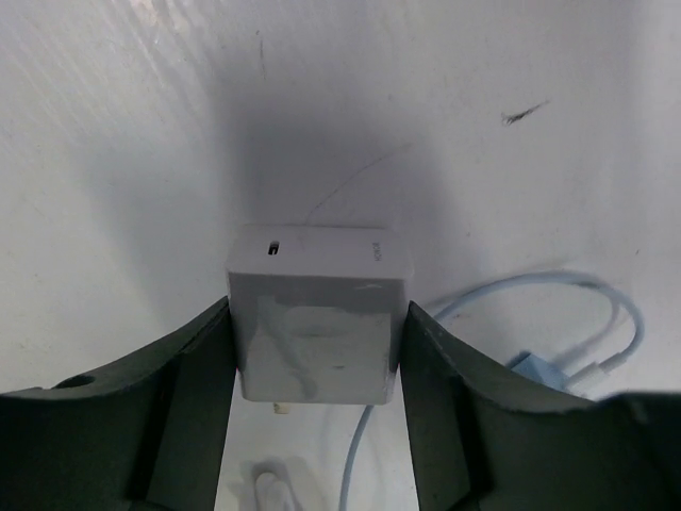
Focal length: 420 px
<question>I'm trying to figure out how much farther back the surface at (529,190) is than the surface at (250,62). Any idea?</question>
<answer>roughly 2.6 centimeters</answer>
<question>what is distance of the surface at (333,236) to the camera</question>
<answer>roughly 13.2 centimeters</answer>
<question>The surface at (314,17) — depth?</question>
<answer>roughly 11.0 centimeters</answer>
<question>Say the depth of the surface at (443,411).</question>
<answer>roughly 8.6 centimeters</answer>
